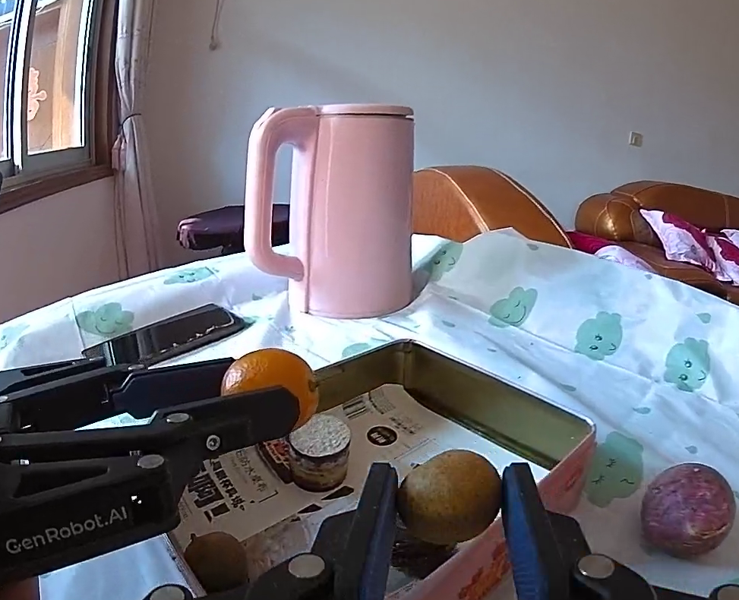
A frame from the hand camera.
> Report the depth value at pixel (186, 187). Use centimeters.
227.7 centimeters
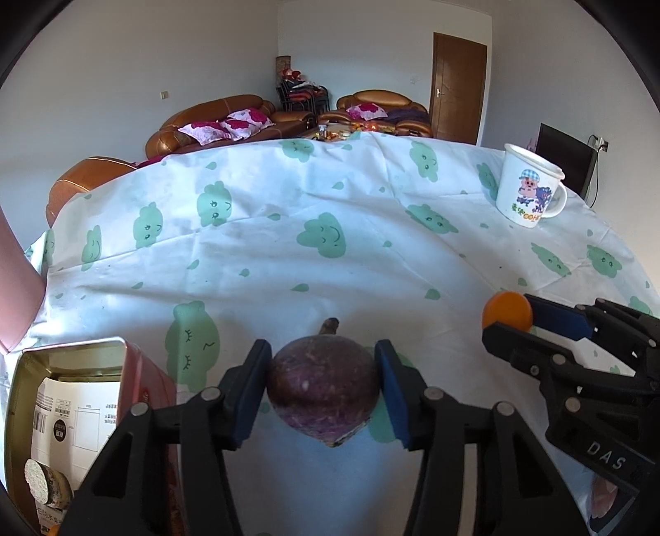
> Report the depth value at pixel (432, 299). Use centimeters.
17.7 centimeters
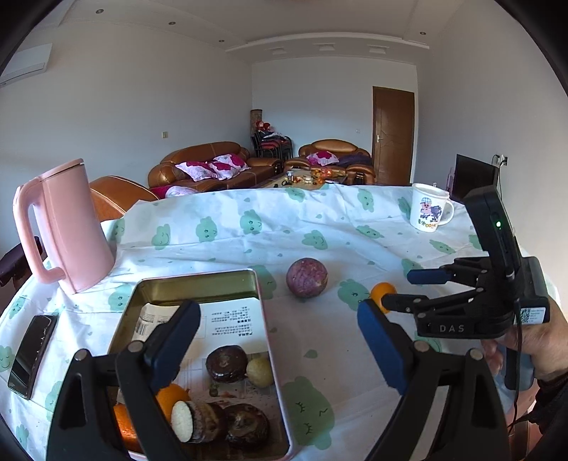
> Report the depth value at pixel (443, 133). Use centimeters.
224.5 centimeters
